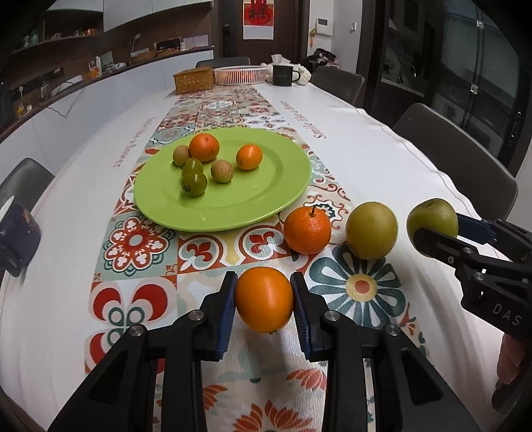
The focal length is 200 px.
Could you estimate the x, y, z coordinates of the smaller tangerine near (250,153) relative to the camera? I'd like them in cm, and the axes are x right, y down, z forward.
Answer:
-1.6, -8.6, 23.4
